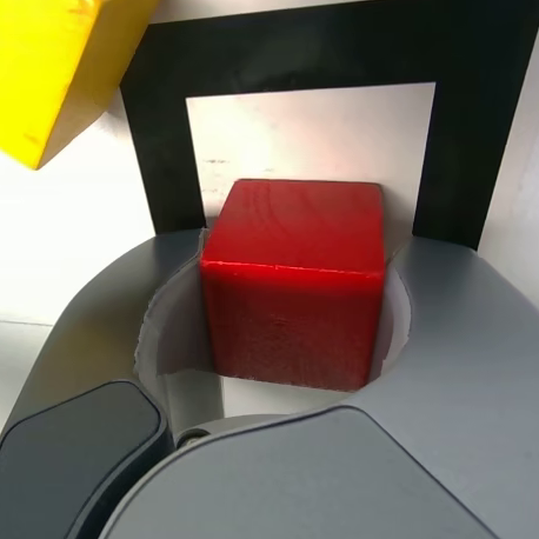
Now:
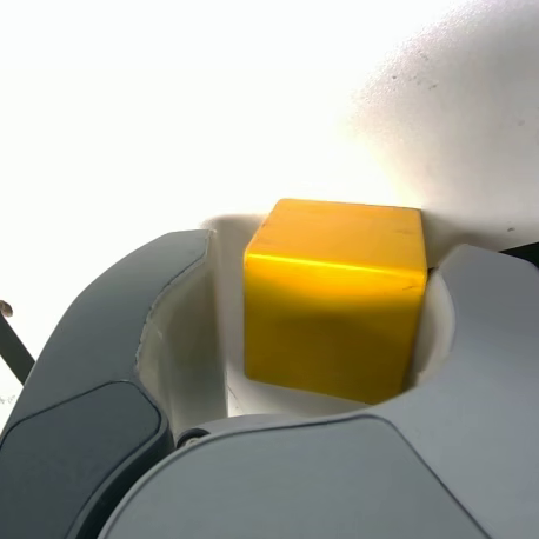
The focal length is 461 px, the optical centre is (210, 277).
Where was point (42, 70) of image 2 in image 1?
out of view
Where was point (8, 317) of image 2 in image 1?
out of view
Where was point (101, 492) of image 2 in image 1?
on the gripper
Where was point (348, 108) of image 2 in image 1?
out of view
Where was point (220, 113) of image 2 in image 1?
out of view
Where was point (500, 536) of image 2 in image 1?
on the gripper
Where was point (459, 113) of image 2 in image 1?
out of view
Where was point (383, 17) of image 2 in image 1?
out of view
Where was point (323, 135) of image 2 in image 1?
out of view
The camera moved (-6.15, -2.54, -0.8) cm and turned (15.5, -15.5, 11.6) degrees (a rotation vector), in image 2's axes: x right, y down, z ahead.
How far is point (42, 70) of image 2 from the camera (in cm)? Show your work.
Match in image 1: out of view, so can't triangulate
Depth by eye: about 14.8 cm
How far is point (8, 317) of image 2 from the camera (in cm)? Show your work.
Match in image 1: out of view, so can't triangulate
Depth by eye: about 21.2 cm
